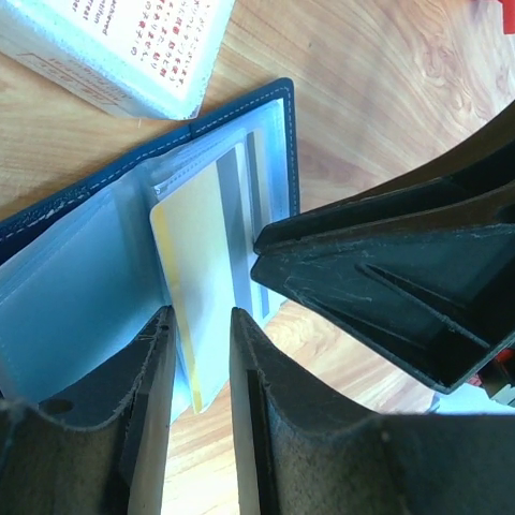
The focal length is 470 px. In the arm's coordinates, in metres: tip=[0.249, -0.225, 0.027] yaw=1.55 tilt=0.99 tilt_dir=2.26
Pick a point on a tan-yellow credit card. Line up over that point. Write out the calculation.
Tan-yellow credit card: pixel (193, 246)
Going straight down, the gripper lands at: (185, 310)
Error right in the image ≈ 0.004 m
Error up in the image ≈ 0.021 m
Image right, in the arm's axes = (cos(yaw), sin(yaw)) = (cos(1.55), sin(1.55)) = (0.021, 1.000)
Image up, in the arm's axes = (-sin(yaw), cos(yaw)) = (-1.000, 0.021)
Move = error right * image right + error up * image up = 0.004 * (0.021, 1.000) + 0.021 * (-1.000, 0.021) = (-0.021, 0.004) m
New position = tip + move = (0.249, -0.225) + (-0.021, 0.004) = (0.228, -0.221) m
Length of the move = sqrt((-0.021)^2 + 0.004^2) = 0.021 m
Lined up before the move (within 0.02 m)? 0.021 >= 0.02, so no
